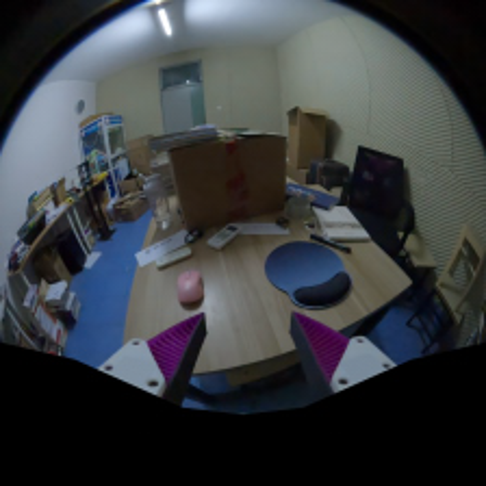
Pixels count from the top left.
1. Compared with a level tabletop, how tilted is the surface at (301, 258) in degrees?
1
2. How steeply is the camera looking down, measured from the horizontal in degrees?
37
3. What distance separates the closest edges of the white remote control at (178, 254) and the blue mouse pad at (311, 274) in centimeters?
23.5
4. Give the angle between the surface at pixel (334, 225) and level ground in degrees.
2
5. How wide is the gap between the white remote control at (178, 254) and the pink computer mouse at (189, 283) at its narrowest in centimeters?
9.2
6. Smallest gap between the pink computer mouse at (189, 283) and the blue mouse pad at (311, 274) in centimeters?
16.6
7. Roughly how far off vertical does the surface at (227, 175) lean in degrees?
0
